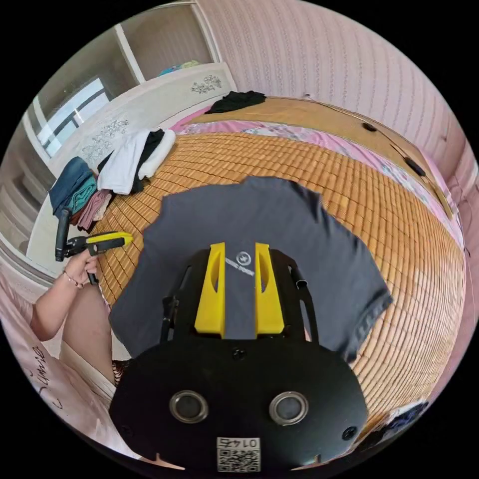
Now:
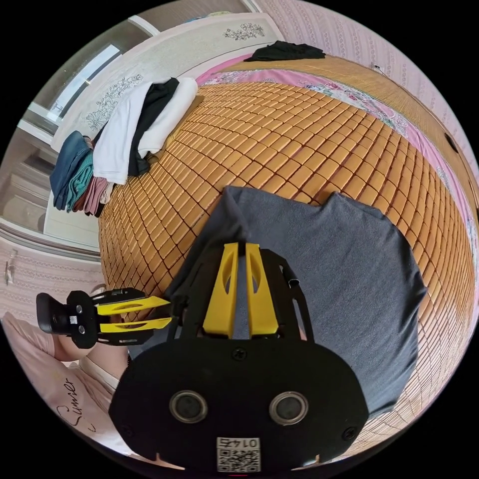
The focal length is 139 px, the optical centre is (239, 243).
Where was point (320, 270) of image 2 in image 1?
[246, 206]
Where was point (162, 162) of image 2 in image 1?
[153, 184]
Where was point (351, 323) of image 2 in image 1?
[273, 224]
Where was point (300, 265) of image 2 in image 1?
[236, 206]
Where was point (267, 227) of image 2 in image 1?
[218, 197]
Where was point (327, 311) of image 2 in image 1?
[256, 221]
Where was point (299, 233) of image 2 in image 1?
[233, 195]
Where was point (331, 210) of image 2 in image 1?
[247, 182]
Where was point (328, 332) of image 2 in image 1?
[261, 231]
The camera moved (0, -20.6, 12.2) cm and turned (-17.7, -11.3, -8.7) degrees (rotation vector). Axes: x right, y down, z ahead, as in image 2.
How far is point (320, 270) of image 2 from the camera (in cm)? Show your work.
Match in image 1: (246, 206)
Lens distortion: too large to triangulate
Estimated depth ≈ 15.0 cm
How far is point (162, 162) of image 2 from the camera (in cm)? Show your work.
Match in image 1: (153, 184)
Lens distortion: too large to triangulate
Estimated depth ≈ 30.2 cm
